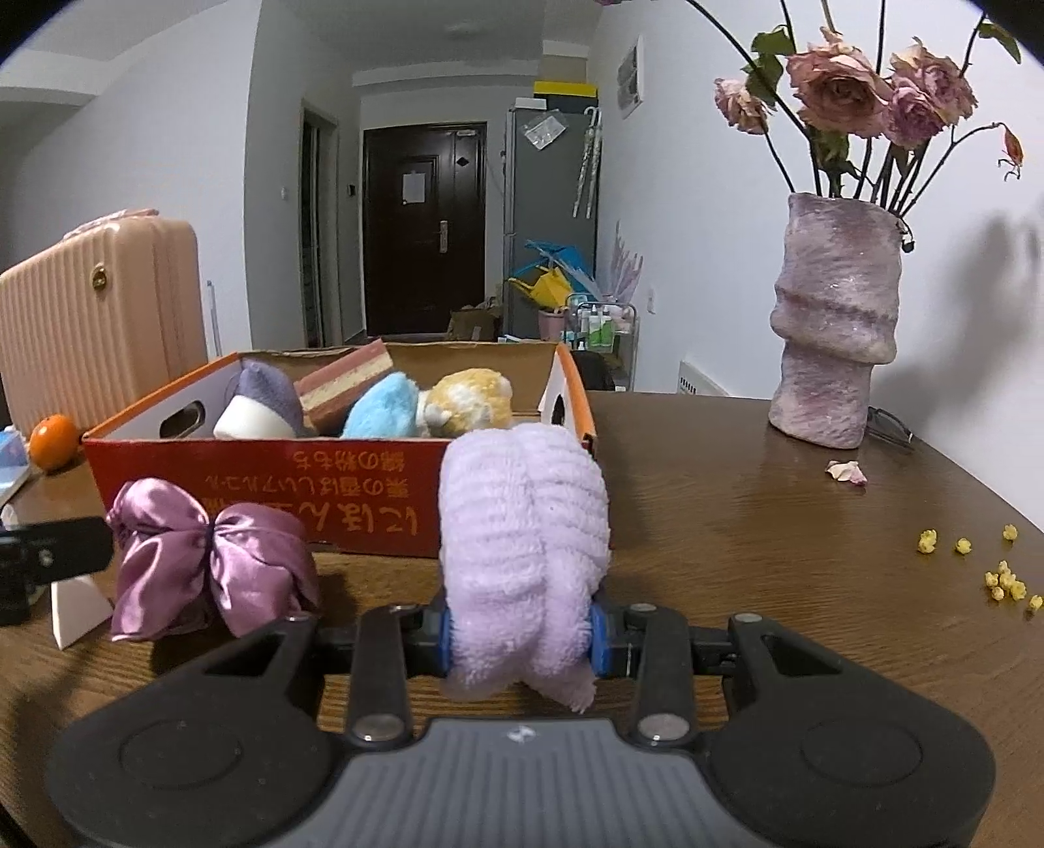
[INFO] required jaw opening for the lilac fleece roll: 4 cm
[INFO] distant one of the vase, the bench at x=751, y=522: the vase
